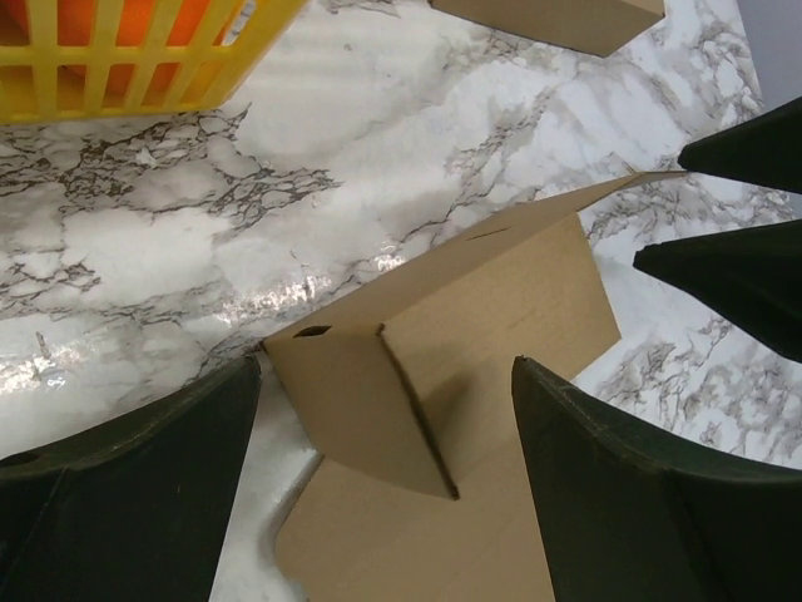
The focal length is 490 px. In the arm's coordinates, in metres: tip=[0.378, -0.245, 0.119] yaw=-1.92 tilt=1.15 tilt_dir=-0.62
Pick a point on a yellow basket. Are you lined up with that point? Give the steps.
Yellow basket: pixel (54, 80)
Going straight down, the gripper lands at: (374, 370)
Error right in the picture ~ -0.096 m
Error up in the picture ~ 0.092 m
Picture right, in the arm's axes = (cos(yaw), sin(yaw)) = (cos(-1.92), sin(-1.92)) = (-0.342, -0.940)
Picture up, in the arm's axes = (-sin(yaw), cos(yaw)) = (0.940, -0.342)
Move = error right * picture right + error up * picture up = -0.096 * (-0.342, -0.940) + 0.092 * (0.940, -0.342) = (0.119, 0.059) m
Target = tip + move = (0.378, -0.245) + (0.119, 0.059) = (0.497, -0.186) m
Distance to move = sqrt(0.119**2 + 0.059**2) = 0.133 m
Lined up (within 0.02 m)? 0.133 >= 0.02, so no
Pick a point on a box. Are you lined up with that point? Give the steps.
Box: pixel (585, 25)
Going straight down, the gripper lands at: (374, 370)
Error right in the picture ~ 0.199 m
Error up in the picture ~ 0.258 m
Picture right, in the arm's axes = (cos(yaw), sin(yaw)) = (cos(-1.92), sin(-1.92)) = (-0.342, -0.940)
Picture up, in the arm's axes = (-sin(yaw), cos(yaw)) = (0.940, -0.342)
Move = error right * picture right + error up * picture up = 0.199 * (-0.342, -0.940) + 0.258 * (0.940, -0.342) = (0.174, -0.275) m
Target = tip + move = (0.378, -0.245) + (0.174, -0.275) = (0.552, -0.520) m
Distance to move = sqrt(0.174**2 + (-0.275)**2) = 0.325 m
Lined up (within 0.02 m)? 0.325 >= 0.02, so no
